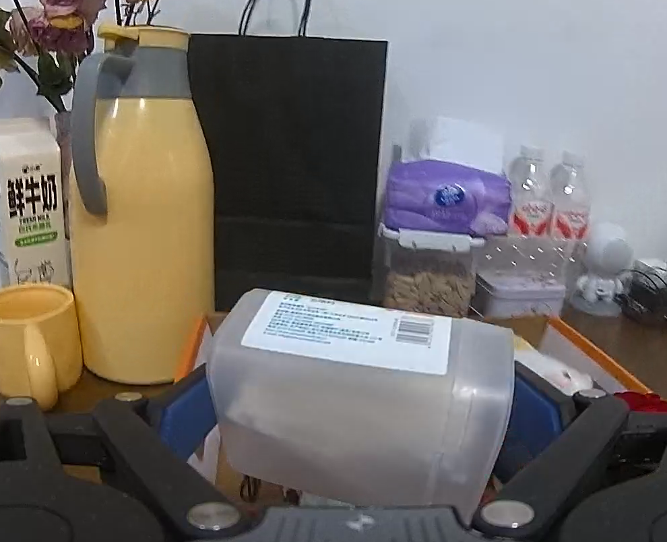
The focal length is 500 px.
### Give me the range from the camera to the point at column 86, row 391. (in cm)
40.6 centimeters

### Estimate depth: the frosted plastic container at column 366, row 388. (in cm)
12.1 centimeters

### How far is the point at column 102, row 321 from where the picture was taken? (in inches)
16.2 inches

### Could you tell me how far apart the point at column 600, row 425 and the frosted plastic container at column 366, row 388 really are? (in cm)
5.6 centimeters

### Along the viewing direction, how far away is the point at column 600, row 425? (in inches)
3.3 inches

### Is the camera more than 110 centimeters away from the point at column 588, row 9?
no

